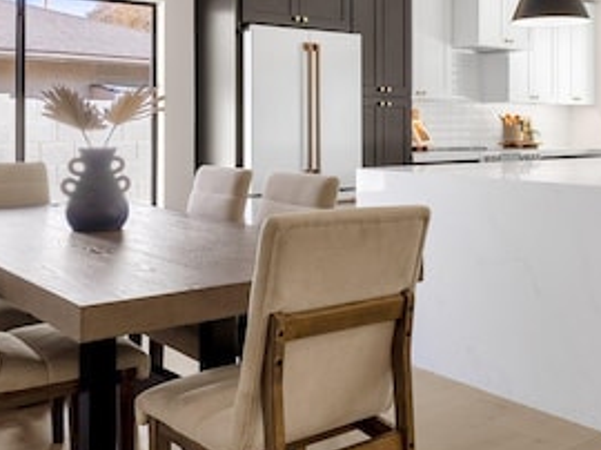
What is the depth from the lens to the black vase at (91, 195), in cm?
288.1
